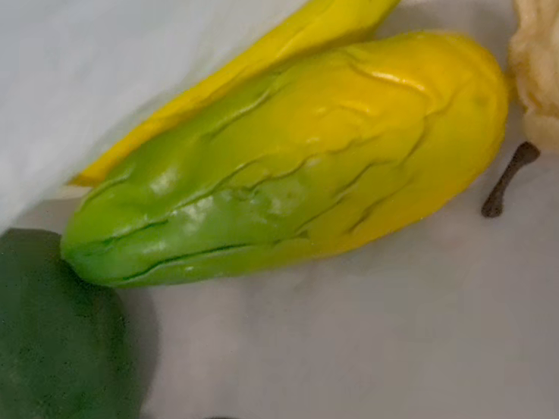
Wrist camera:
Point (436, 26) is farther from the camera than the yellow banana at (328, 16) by 1.0 in.
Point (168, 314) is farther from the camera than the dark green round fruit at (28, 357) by 1.7 in.
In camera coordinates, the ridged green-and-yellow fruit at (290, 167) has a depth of 5.2 in.
